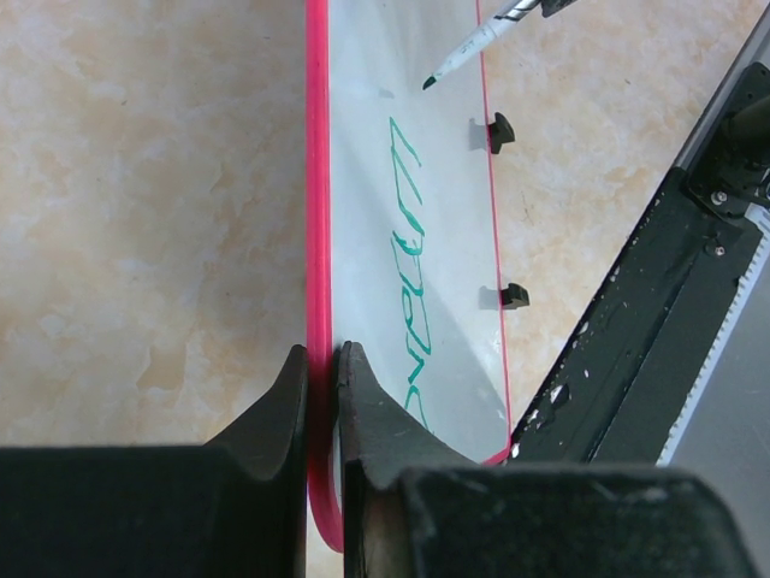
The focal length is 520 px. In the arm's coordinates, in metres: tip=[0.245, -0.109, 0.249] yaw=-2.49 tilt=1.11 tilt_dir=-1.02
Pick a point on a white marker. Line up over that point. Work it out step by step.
White marker: pixel (486, 35)
Going straight down, the gripper lands at: (262, 389)
Offset right in the picture ≈ 0.073 m
Offset up in the picture ≈ 0.140 m
Picture right, in the arm's axes = (cos(yaw), sin(yaw)) = (cos(-2.49), sin(-2.49)) = (-0.795, -0.606)
Picture up, in the arm's axes = (-sin(yaw), cos(yaw)) = (0.606, -0.795)
Move = offset right · picture right + offset up · picture up = 0.073 · (-0.795, -0.606) + 0.140 · (0.606, -0.795) = (0.027, -0.156) m
Goal = tip + move = (0.245, -0.109) + (0.027, -0.156) = (0.272, -0.265) m
Distance to move = √(0.027² + (-0.156)²) = 0.158 m
Lined up already (within 0.02 m)? 0.158 ≥ 0.02, so no
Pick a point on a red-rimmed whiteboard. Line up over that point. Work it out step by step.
Red-rimmed whiteboard: pixel (402, 213)
Going straight down, the gripper lands at: (262, 389)
Offset right in the picture ≈ 0.041 m
Offset up in the picture ≈ 0.065 m
Picture right, in the arm's axes = (cos(yaw), sin(yaw)) = (cos(-2.49), sin(-2.49)) = (-0.795, -0.606)
Picture up, in the arm's axes = (-sin(yaw), cos(yaw)) = (0.606, -0.795)
Move = offset right · picture right + offset up · picture up = 0.041 · (-0.795, -0.606) + 0.065 · (0.606, -0.795) = (0.007, -0.077) m
Goal = tip + move = (0.245, -0.109) + (0.007, -0.077) = (0.252, -0.186) m
Distance to move = √(0.007² + (-0.077)²) = 0.077 m
Lined up already (within 0.02 m)? 0.077 ≥ 0.02, so no
